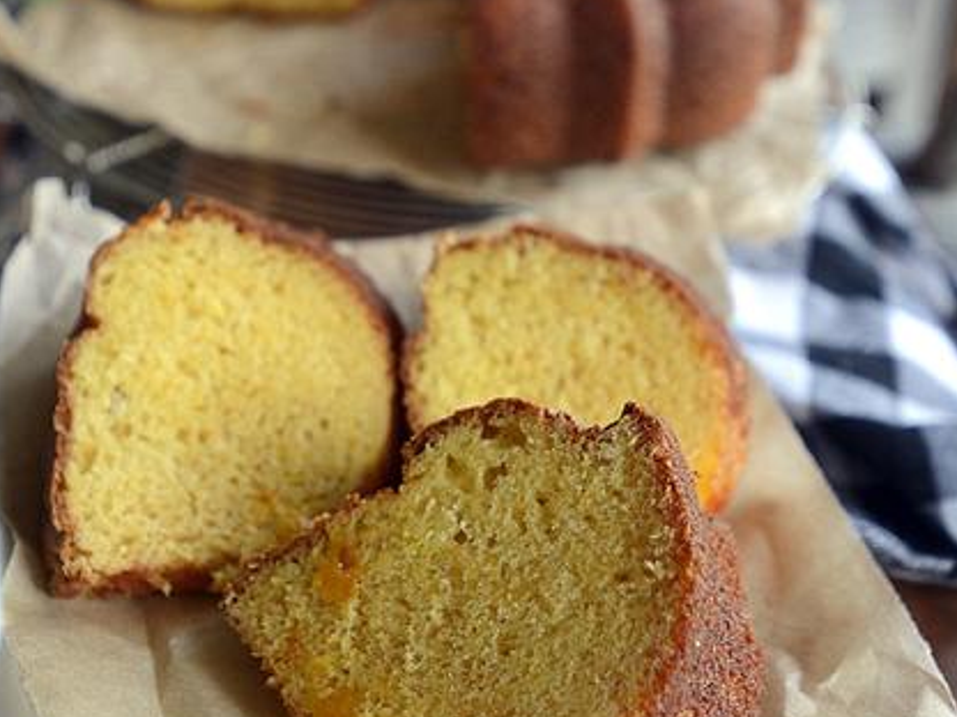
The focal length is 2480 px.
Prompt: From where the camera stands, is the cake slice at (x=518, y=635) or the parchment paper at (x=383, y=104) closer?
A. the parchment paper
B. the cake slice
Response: B.

